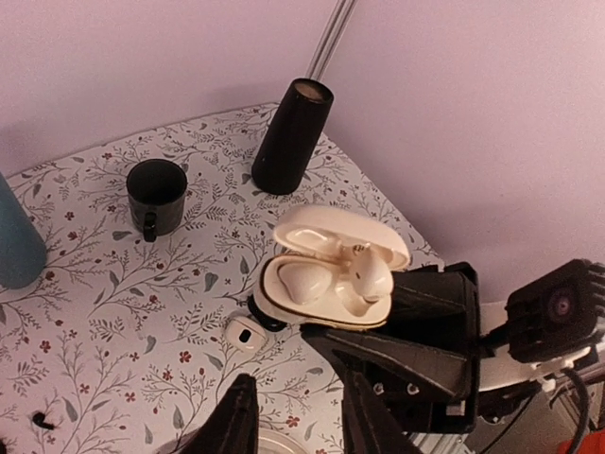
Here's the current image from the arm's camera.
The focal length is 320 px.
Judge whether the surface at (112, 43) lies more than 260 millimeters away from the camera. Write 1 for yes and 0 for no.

1

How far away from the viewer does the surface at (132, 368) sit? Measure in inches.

Roughly 13.7 inches

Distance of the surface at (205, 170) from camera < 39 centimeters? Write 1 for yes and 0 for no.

0

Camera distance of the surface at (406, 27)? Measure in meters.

Roughly 0.573 meters

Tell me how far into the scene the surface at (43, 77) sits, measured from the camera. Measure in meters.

Roughly 0.350 meters

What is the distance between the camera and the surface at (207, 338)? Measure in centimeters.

Roughly 41.0 centimeters

